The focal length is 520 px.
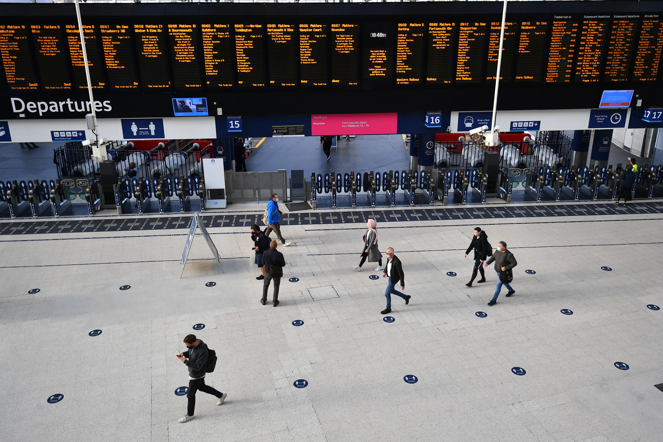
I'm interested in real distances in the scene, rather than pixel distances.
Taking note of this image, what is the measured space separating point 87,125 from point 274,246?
18.4ft

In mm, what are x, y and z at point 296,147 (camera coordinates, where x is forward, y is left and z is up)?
(26234, 1783, 3713)

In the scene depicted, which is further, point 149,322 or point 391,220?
point 391,220

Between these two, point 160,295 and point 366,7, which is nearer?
point 160,295

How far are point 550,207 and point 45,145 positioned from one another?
23.7 m

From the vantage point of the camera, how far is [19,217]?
53.2ft

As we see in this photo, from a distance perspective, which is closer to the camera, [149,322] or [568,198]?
[149,322]

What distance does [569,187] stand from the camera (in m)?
19.0

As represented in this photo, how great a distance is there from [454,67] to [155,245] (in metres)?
10.0

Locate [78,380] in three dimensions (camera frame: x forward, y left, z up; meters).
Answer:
(8.53, 4.15, -2.62)

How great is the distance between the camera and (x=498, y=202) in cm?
1759

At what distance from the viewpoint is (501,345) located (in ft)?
31.0

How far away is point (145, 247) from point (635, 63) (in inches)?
604

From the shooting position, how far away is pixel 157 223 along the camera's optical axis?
51.8 feet

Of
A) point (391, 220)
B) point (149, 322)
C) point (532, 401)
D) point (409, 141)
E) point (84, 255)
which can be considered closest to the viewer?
point (532, 401)

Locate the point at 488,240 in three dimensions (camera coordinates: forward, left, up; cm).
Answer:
(1431, -432, -53)

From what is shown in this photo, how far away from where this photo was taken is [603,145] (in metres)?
18.7

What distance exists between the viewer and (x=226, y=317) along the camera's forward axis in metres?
10.5

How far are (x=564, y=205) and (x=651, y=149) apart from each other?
30.8ft

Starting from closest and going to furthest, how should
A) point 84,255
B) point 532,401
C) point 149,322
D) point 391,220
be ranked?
1. point 532,401
2. point 149,322
3. point 84,255
4. point 391,220

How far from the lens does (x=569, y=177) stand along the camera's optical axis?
1794 centimetres

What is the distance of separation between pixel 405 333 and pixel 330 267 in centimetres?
336

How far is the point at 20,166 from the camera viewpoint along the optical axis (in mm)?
22172
